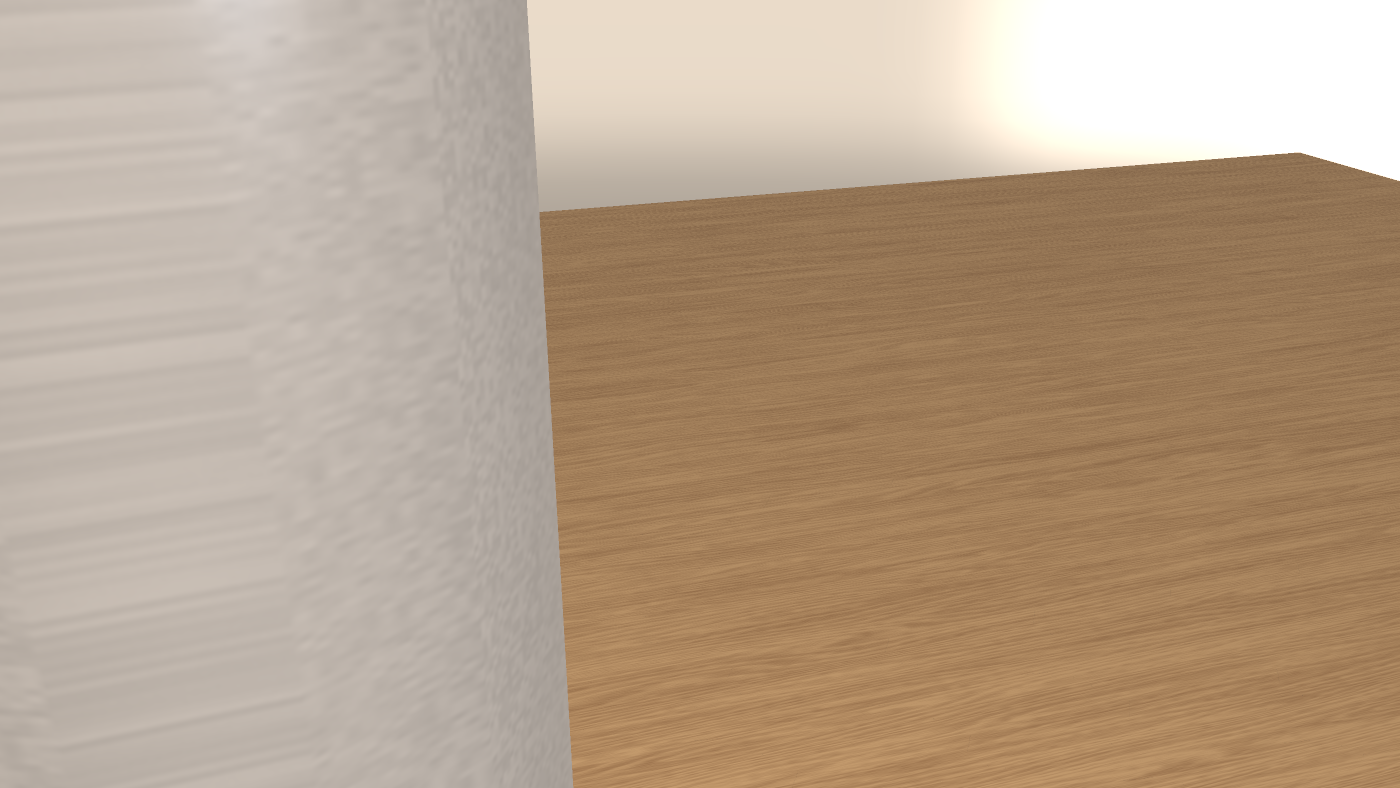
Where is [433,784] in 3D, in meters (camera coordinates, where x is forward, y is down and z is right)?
(0.124, 0.036, -0.024)

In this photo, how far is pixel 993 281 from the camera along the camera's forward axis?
3988 mm

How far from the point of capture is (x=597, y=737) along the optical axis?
76.80 inches

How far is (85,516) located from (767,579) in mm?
2300

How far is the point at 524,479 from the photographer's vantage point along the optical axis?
129 millimetres

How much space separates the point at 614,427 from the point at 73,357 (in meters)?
2.896

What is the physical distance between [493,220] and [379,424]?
0.020m

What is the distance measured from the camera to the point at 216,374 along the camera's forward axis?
0.321 ft

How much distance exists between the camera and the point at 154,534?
0.330 ft

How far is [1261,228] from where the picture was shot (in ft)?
14.913

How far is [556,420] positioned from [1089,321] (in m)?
1.533

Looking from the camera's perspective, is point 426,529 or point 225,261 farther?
point 426,529

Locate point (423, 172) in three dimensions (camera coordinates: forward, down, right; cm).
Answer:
(10.5, -1.7, -2.1)

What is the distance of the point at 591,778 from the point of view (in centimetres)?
186.5

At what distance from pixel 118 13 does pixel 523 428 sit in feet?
0.174

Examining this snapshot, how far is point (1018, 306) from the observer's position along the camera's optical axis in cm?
377.3

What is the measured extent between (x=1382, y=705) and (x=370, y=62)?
7.376 ft

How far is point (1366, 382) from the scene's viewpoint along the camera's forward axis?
3.246m

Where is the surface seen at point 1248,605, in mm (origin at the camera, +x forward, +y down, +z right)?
(2293, 358, 929)
